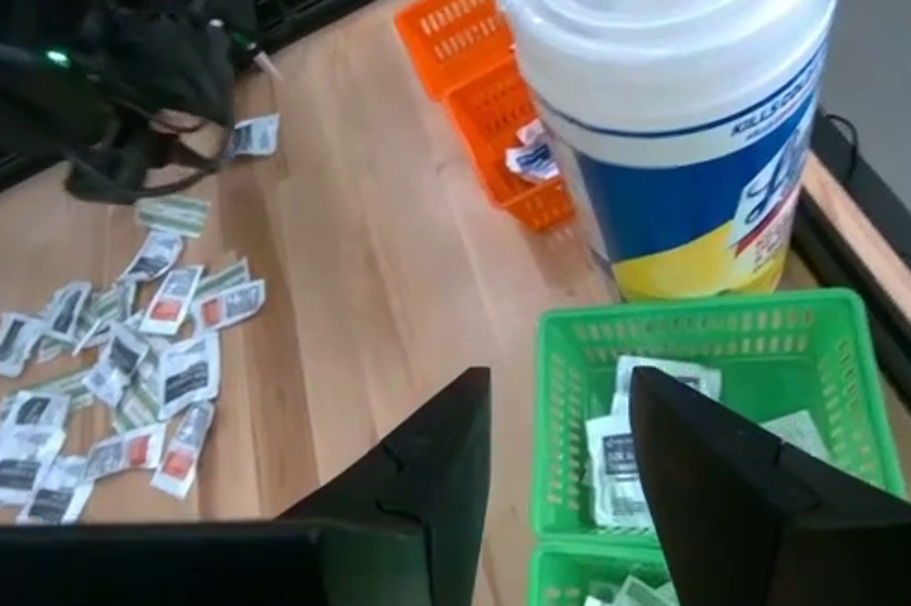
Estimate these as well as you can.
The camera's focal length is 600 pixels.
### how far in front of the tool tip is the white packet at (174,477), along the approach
232 mm.

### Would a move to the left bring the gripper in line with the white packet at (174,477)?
Yes.

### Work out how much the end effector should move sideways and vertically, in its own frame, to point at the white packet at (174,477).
Left 237 mm, down 207 mm.

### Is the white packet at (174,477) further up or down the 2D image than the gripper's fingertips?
Down.

